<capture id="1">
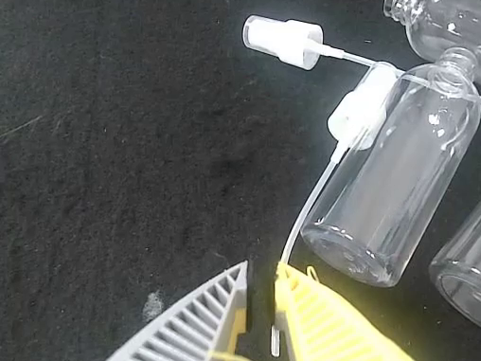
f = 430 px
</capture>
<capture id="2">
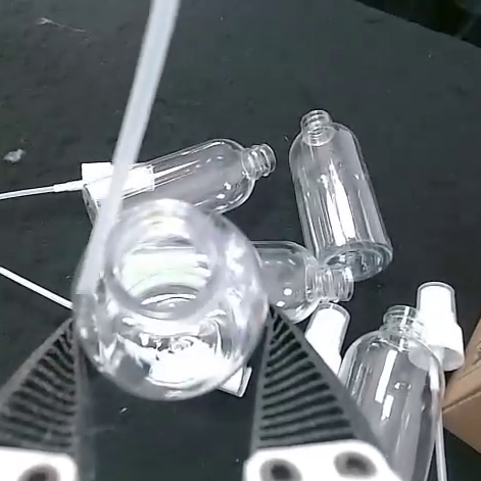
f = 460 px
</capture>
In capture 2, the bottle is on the right.
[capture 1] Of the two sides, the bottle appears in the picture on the right.
